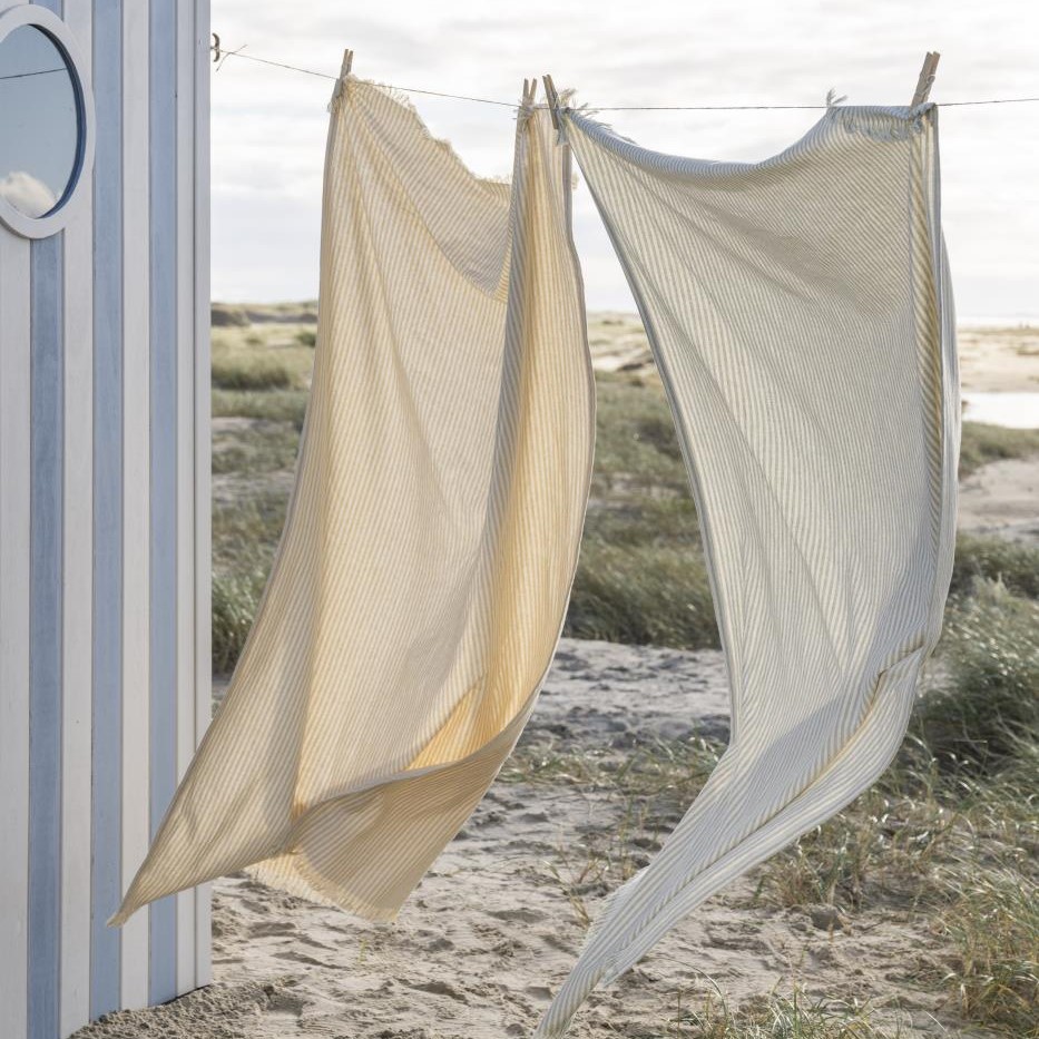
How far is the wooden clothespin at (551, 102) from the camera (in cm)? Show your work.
Opposite edges: (547, 74), (559, 128)
Actual size ≈ 10.6 cm
Size in the image = √((559 - 547)² + (128 - 74)²) = 55 px
Focal length ≈ 1340 px
Distance = focal length × actual size / size in the image = 1340 × 10.6 / 55 = 258.3 cm
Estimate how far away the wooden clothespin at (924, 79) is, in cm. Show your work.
Opposite edges: (934, 51), (918, 106)
Actual size ≈ 9.2 cm
Size in the image = √((934 - 918)² + (106 - 51)²) = 57 px
Distance = focal length × actual size / size in the image = 1340 × 9.2 / 57 = 216.3 cm
